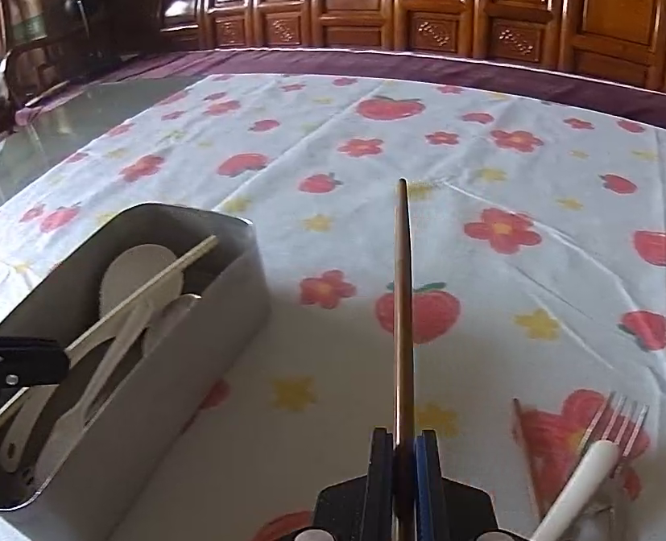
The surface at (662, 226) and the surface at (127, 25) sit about 2028 millimetres from each other.
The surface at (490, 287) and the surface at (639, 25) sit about 1043 millimetres from each other.
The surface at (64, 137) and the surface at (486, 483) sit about 769 millimetres from each other.
